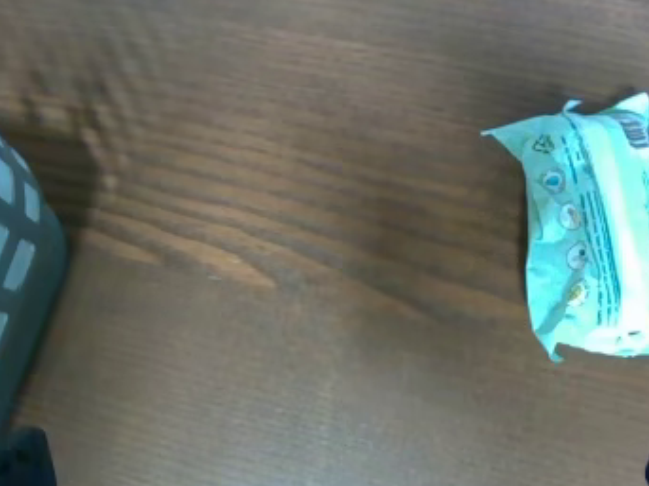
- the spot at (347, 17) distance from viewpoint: 345mm
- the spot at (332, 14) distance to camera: 347mm
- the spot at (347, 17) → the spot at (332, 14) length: 9mm
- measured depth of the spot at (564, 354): 276mm
